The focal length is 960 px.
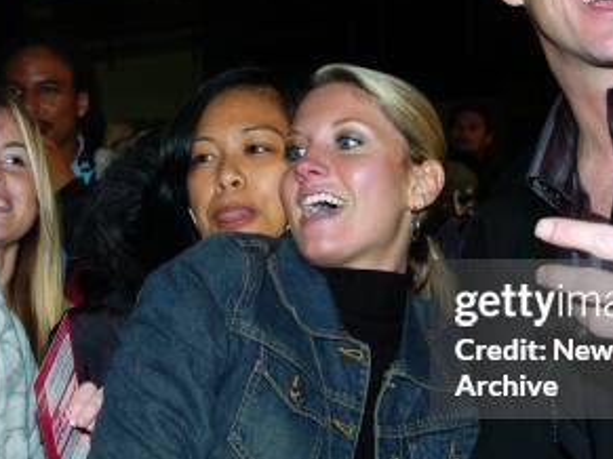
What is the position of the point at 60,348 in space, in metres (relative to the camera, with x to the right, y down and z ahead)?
(-0.63, 0.30, 2.47)

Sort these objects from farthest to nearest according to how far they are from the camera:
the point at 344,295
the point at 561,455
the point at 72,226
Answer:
the point at 72,226 → the point at 344,295 → the point at 561,455

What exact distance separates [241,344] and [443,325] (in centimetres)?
61

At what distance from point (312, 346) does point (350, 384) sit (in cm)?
12

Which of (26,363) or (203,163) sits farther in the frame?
(203,163)

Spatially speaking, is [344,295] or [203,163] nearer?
[344,295]

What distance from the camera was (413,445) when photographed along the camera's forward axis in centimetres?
223

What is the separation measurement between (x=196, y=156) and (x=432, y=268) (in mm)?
951

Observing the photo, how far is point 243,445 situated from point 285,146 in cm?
110

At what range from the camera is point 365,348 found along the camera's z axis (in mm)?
2299

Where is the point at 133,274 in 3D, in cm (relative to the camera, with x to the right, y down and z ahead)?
(-58, 15, 326)

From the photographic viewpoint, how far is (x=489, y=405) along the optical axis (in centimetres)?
215

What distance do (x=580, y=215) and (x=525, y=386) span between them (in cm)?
39

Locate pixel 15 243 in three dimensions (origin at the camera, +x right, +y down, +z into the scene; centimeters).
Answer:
(-96, 4, 319)

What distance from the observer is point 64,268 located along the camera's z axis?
137 inches

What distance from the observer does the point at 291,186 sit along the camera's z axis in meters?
2.62

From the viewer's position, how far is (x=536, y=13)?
2.10m

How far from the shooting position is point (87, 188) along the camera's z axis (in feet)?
14.9

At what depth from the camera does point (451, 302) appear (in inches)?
99.7

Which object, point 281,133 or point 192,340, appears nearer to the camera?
point 192,340

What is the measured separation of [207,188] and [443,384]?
1.18 m

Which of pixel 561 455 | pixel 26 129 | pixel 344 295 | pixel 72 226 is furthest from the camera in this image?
pixel 72 226

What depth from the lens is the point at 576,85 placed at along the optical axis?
2083 mm
